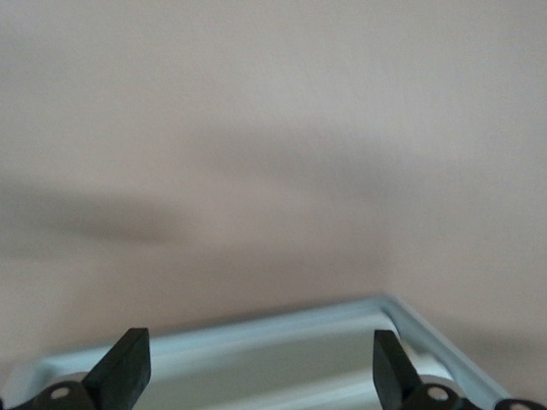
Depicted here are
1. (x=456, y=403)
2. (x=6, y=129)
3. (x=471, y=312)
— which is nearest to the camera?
(x=456, y=403)

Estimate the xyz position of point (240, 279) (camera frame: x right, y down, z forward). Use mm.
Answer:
(-25, 56, 291)

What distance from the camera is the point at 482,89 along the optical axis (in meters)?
0.305

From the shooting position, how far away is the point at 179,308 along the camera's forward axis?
28.4 centimetres

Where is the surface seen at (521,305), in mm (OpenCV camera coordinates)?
(268, 109, 399)

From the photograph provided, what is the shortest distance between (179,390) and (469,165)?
290 millimetres

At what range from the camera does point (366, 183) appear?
0.298 m

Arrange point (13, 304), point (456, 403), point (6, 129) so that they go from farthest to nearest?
point (13, 304), point (6, 129), point (456, 403)

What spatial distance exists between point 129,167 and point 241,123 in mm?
78

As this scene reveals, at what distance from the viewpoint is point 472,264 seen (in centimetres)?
35.9

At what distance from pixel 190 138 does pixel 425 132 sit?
7.25 inches

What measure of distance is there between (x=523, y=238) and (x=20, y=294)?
1.421ft

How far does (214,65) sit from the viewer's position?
0.241 metres

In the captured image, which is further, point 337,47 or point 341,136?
point 341,136

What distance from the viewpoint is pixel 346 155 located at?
0.286 metres

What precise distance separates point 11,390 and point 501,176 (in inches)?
16.18

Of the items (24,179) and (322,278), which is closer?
(24,179)

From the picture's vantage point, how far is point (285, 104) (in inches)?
10.29

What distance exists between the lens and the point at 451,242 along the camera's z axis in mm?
343

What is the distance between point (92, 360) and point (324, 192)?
0.204 meters

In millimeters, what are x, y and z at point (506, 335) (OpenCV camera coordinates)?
(257, 144, 407)

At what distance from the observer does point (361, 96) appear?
0.276 m

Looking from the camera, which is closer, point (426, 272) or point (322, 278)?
point (322, 278)
